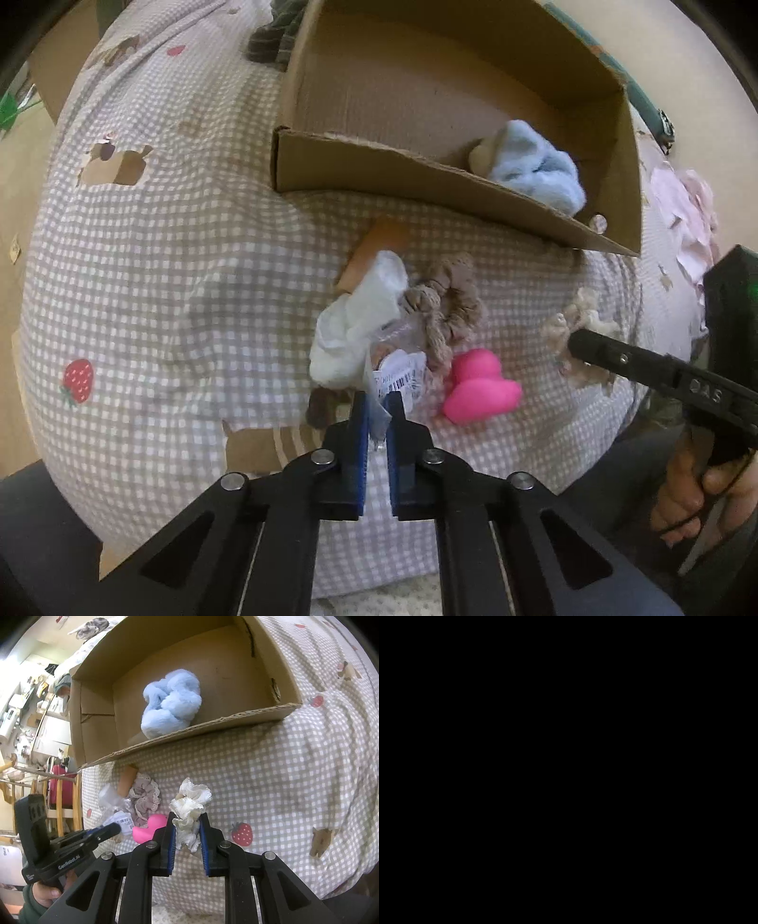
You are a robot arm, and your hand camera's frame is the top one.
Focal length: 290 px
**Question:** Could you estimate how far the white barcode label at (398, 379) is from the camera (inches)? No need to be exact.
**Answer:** 5

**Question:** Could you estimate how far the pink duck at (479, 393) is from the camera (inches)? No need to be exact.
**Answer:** 5

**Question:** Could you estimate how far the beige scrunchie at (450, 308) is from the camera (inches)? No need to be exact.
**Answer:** 6

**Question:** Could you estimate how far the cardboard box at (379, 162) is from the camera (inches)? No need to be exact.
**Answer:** 4

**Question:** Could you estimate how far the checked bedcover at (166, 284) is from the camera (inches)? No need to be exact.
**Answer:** 5

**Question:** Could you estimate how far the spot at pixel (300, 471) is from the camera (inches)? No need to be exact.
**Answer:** 3

